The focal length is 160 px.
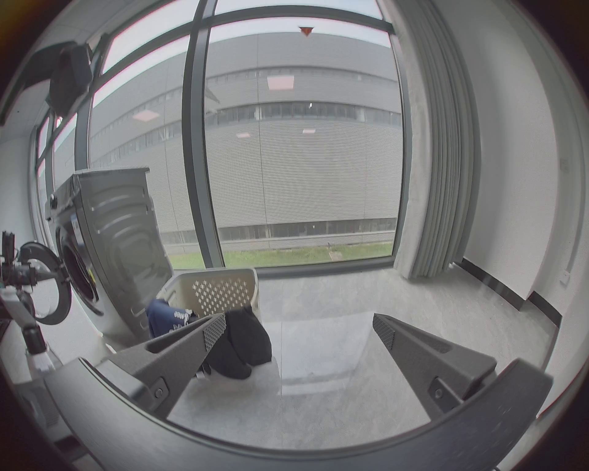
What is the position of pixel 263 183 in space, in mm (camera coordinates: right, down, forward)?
(-209, -338, 1008)

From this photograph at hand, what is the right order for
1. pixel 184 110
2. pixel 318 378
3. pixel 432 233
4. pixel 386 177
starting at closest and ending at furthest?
pixel 318 378 → pixel 184 110 → pixel 432 233 → pixel 386 177

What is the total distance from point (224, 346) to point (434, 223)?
1.30 metres

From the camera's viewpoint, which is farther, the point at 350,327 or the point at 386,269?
the point at 386,269

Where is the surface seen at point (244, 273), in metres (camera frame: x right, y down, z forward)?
(-0.213, 0.162, 0.649)

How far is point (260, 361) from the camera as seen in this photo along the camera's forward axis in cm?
45.9

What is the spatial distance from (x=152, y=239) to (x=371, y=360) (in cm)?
116.3

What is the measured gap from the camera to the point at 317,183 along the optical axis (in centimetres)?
103.0

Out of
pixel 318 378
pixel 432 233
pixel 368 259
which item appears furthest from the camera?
pixel 368 259

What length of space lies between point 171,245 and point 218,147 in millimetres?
875

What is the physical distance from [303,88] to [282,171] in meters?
0.57

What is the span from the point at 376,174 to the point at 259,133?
2.763 feet

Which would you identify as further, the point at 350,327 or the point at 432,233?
the point at 432,233

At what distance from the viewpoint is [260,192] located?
1.03 m

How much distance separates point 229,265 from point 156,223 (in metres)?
0.65

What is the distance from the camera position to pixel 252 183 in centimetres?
100.5

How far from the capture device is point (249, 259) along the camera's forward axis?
1.21m

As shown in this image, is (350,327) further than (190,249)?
No

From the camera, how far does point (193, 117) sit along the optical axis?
0.72 metres

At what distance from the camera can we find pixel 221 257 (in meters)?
1.17

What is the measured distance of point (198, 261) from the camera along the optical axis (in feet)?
3.88

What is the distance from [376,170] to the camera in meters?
1.02

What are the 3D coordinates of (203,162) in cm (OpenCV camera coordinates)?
(-59.9, -47.5, 90.2)
